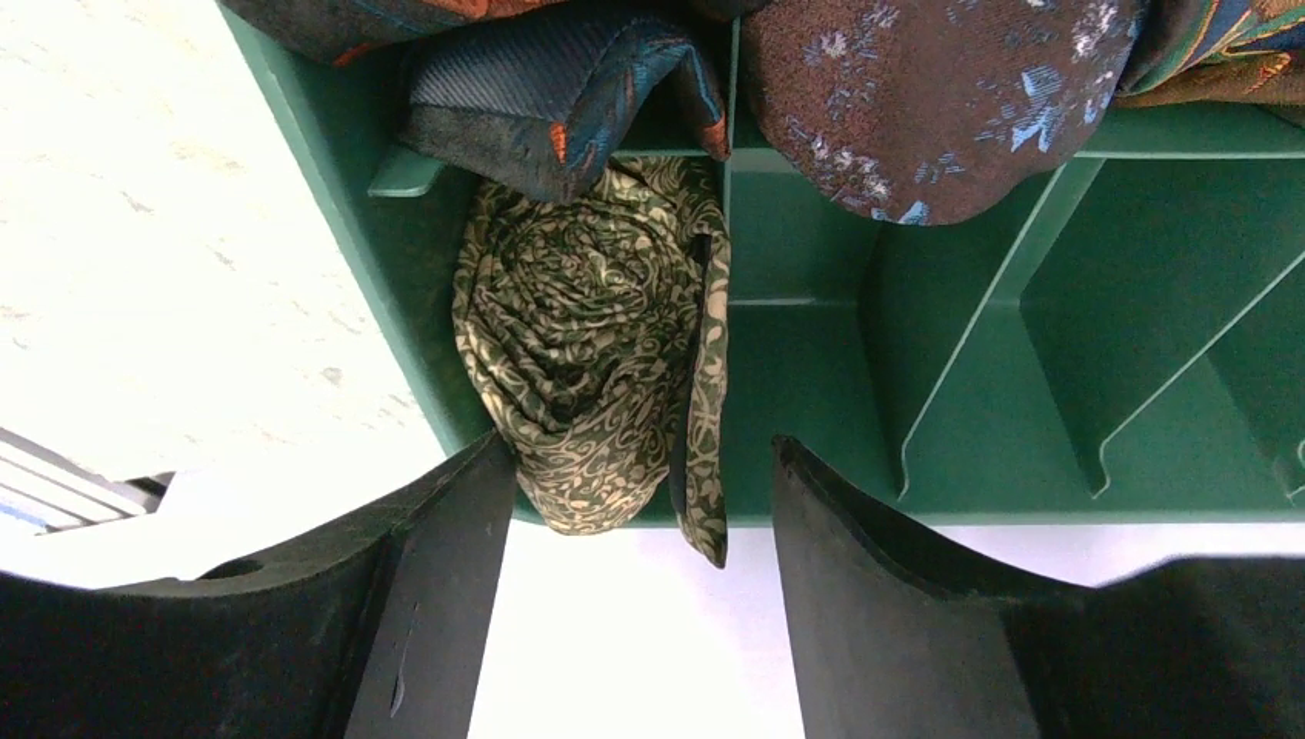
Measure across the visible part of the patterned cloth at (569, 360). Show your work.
True size ≈ 5.3 cm
Endpoints: (463, 359), (724, 362)
Apparent size = √((724 − 463)² + (362 − 359)²) = 261 px
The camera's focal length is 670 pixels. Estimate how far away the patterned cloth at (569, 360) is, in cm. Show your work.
Distance from the camera = focal length × true size / apparent size = 670 × 5.3 / 261 = 13.6 cm
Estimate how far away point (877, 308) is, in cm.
21.3
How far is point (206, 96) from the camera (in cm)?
17.8
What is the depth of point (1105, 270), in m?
0.193
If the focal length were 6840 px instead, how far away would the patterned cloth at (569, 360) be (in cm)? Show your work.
Distance from the camera = focal length × true size / apparent size = 6840 × 5.3 / 261 = 138.9 cm
